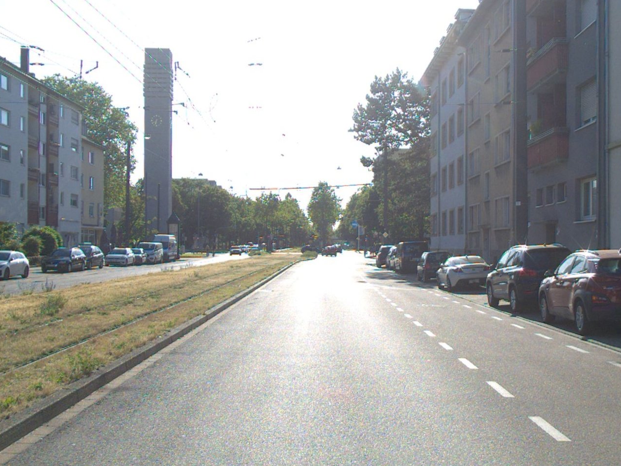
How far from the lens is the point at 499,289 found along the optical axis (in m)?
22.0

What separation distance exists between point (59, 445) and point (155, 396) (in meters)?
2.06

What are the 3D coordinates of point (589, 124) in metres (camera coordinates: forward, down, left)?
(27.09, -3.56, -9.67)

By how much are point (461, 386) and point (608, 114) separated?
18.0 metres

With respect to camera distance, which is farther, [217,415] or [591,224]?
[591,224]

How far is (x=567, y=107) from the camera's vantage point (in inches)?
1138

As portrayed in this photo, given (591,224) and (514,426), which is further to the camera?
(591,224)

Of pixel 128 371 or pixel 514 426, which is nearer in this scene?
pixel 514 426

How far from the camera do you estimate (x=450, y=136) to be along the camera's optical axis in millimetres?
56578

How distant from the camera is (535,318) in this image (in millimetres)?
19600

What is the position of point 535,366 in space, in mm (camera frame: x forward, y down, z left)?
(11167, 1813, -3223)

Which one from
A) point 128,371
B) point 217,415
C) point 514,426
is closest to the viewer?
point 514,426

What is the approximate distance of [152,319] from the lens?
16825 millimetres

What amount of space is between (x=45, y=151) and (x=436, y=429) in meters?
73.9

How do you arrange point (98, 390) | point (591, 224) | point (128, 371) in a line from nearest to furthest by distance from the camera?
point (98, 390) → point (128, 371) → point (591, 224)

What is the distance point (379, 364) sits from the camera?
37.0 ft

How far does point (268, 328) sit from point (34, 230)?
6043cm

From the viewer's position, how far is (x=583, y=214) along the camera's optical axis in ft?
91.6

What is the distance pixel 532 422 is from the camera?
745 cm

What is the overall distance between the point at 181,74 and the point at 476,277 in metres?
13.2

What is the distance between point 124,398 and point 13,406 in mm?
1427

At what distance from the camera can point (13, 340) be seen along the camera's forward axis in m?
12.7

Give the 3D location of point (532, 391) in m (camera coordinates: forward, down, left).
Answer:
(9.17, 1.77, -2.60)
